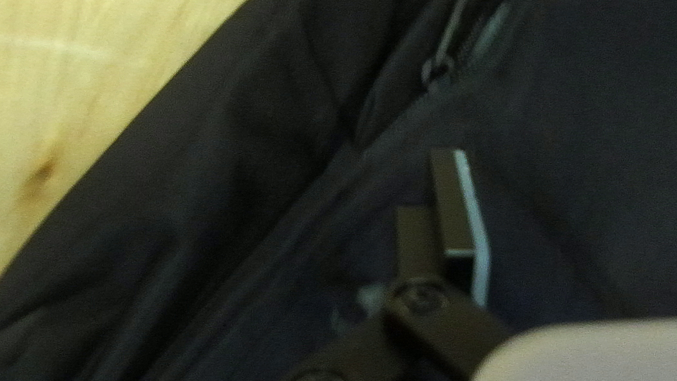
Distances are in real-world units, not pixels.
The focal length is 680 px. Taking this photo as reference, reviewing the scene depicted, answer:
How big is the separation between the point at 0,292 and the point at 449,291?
0.170 meters

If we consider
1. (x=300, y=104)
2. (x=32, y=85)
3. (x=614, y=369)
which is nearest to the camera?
(x=614, y=369)

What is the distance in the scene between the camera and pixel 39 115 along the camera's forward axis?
215 millimetres

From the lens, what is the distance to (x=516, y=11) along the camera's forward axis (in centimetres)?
24.6

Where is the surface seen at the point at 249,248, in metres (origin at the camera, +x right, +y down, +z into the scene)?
(-0.030, 0.020, 0.233)

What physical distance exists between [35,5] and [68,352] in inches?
4.20

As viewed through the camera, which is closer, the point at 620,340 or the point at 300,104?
the point at 620,340

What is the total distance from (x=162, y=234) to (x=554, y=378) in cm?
16.8

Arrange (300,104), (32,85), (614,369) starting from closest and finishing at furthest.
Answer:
(614,369) < (32,85) < (300,104)

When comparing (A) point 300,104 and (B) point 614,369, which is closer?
(B) point 614,369

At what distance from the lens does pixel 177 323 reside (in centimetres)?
22.8

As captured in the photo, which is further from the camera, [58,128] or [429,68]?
[429,68]

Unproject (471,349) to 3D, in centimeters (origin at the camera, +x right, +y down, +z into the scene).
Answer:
(1.9, 2.2, 9.5)

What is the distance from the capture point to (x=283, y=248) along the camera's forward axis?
0.760ft

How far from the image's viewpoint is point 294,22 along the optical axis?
227 millimetres

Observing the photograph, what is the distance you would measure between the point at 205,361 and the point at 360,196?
0.074 metres

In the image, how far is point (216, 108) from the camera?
0.222m

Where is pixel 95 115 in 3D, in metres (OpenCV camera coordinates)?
(-0.079, -0.024, 0.225)

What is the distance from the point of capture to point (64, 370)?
222 mm

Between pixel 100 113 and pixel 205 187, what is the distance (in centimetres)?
4.2

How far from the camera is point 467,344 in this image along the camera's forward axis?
96 mm

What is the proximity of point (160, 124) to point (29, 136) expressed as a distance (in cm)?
4.0

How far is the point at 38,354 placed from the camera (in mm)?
219
